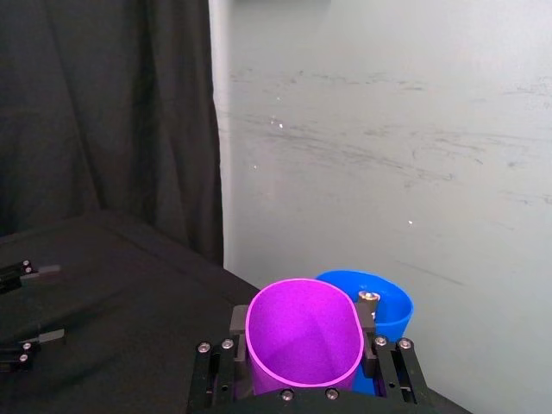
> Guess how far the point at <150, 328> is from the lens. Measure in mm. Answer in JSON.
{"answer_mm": 437}
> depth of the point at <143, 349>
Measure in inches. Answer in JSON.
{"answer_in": 15.9}
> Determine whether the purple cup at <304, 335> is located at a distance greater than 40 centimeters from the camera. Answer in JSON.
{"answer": false}
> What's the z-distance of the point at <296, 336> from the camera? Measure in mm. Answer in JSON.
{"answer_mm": 168}
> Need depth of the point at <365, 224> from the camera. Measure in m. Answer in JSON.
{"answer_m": 0.693}
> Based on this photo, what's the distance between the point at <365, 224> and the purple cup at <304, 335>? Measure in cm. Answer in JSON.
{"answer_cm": 55.3}
